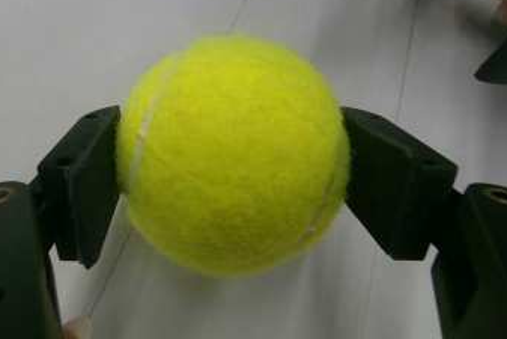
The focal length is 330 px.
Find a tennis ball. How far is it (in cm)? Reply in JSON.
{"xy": [232, 143], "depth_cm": 7.3}
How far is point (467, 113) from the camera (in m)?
0.170
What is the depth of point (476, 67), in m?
0.185
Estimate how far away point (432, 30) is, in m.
0.190
